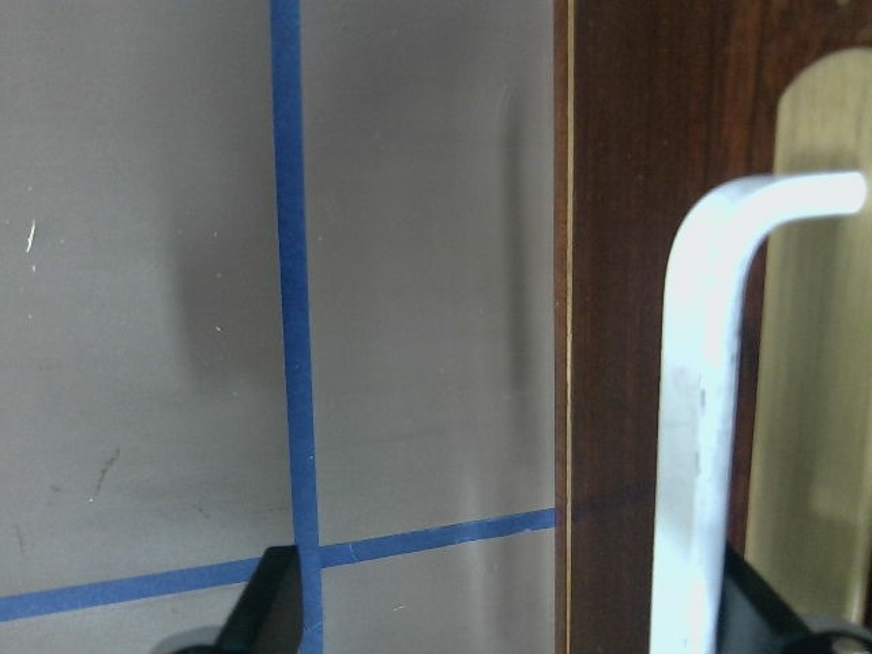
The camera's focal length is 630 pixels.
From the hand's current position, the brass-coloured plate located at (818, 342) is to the right.
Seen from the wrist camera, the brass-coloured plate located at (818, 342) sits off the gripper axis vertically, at 0.056 m up.
